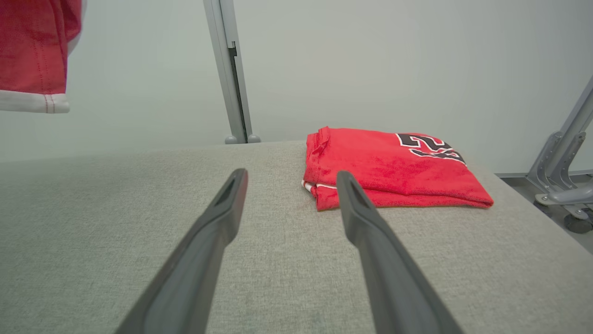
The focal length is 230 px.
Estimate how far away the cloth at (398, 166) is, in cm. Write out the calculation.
Physical span ≈ 19.9 cm
Edge pixels: (306, 168), (466, 166)
Span in pixels = √((466 − 306)² + (168 − 166)²) = 160 px
Depth = focal length × physical span ÷ span in pixels = 230 × 19.9 ÷ 160 = 28.6 cm
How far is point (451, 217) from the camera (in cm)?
23.4
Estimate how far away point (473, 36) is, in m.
0.55
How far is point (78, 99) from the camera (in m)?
0.61
